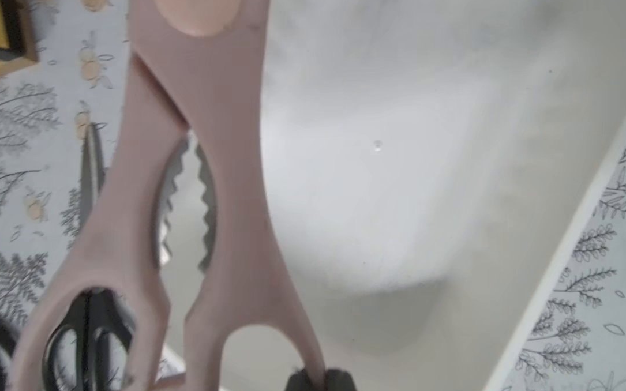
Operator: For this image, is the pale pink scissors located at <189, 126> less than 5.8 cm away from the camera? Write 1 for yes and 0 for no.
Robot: 0
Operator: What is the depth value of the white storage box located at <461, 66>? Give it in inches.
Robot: About 8.1 in
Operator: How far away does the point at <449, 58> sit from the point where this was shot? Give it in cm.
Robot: About 20.7 cm
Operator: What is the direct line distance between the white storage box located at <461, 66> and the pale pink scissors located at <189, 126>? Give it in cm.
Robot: About 17.3 cm
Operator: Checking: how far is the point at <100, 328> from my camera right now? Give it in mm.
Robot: About 249 mm
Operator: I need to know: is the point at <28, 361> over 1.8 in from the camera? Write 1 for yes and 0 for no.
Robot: 1
